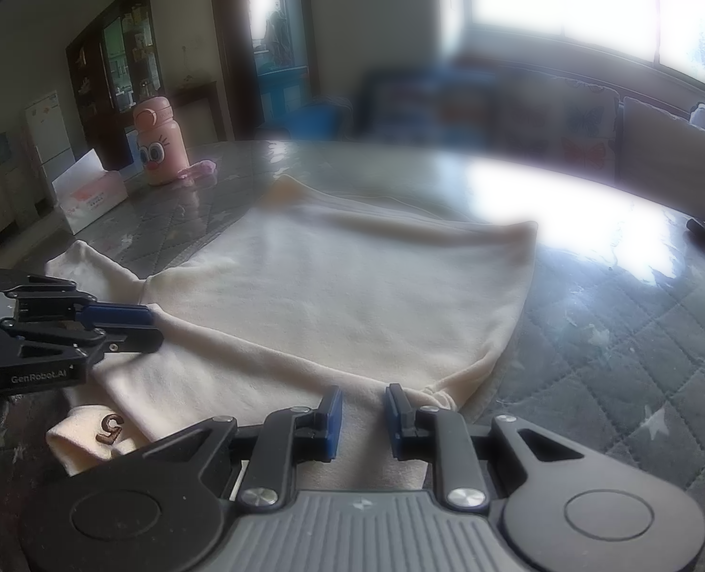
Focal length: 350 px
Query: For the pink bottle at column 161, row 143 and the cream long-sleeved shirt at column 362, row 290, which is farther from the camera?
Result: pink bottle
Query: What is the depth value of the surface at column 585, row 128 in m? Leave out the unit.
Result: 1.21
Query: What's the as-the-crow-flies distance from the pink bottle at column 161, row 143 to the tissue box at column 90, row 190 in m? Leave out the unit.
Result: 0.14
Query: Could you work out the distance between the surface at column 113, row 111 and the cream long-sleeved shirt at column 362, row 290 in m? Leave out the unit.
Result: 4.81
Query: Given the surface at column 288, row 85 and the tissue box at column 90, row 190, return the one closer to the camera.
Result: tissue box at column 90, row 190
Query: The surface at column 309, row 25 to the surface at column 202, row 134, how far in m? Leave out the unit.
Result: 1.41
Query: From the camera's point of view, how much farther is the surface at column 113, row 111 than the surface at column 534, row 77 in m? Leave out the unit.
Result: 2.02
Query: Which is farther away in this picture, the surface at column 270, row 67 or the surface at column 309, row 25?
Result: surface at column 270, row 67
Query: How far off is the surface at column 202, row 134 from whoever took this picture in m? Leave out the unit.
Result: 2.67
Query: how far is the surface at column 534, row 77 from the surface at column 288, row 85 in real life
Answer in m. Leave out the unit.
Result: 2.62
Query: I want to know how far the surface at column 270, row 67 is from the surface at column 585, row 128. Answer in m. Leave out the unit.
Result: 3.29
